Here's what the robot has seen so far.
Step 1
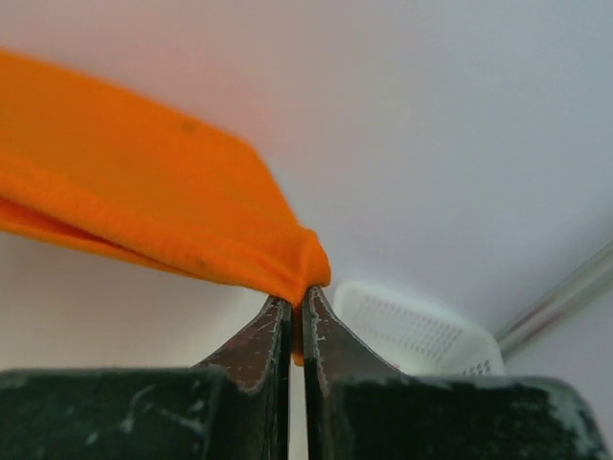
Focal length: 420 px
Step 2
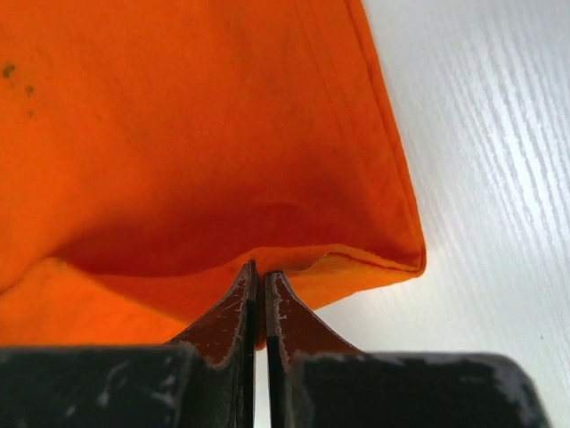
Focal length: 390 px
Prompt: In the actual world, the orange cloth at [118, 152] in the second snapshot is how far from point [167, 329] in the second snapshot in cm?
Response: 12.4

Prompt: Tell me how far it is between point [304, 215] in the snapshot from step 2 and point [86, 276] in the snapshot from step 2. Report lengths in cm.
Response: 16.8

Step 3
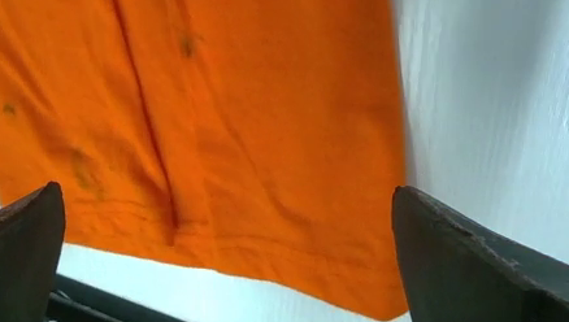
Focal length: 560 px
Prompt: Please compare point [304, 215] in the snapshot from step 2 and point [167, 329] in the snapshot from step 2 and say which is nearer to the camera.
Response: point [304, 215] in the snapshot from step 2

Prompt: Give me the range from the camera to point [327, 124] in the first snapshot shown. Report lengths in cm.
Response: 46.5

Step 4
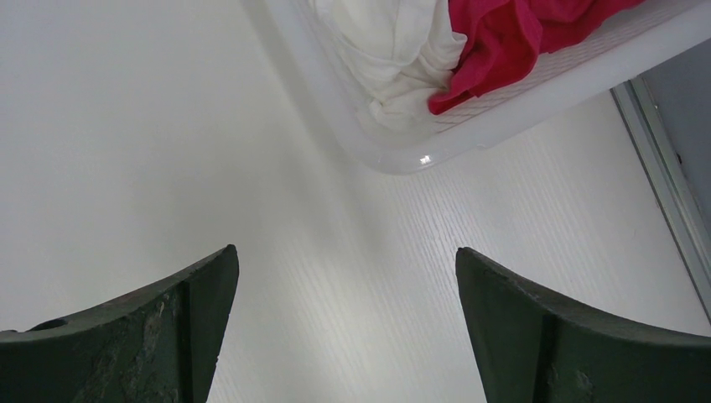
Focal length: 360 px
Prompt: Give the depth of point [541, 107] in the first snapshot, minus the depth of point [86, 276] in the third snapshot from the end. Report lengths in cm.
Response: 14.1

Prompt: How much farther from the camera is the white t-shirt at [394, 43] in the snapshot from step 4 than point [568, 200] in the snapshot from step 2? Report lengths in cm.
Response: 4.5

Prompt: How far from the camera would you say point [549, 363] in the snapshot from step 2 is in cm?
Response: 20.7

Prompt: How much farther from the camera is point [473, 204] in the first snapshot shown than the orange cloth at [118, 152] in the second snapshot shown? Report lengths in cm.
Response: 26.0

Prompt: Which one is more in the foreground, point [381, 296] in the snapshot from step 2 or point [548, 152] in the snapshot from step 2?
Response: point [548, 152] in the snapshot from step 2

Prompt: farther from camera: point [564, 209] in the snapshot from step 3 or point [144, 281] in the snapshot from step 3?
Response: point [144, 281] in the snapshot from step 3

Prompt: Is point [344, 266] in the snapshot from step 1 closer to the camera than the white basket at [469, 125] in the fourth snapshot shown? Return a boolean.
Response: false

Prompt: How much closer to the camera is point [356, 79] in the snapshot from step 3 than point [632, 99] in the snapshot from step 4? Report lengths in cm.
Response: 7.6

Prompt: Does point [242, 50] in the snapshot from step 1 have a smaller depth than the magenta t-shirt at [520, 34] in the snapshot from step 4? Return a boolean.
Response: false

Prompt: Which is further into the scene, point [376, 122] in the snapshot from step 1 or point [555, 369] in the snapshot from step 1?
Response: point [555, 369] in the snapshot from step 1

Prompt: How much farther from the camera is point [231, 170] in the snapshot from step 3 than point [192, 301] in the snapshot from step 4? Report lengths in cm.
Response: 14.2

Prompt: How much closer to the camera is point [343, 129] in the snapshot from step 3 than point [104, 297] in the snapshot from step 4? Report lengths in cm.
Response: 8.0

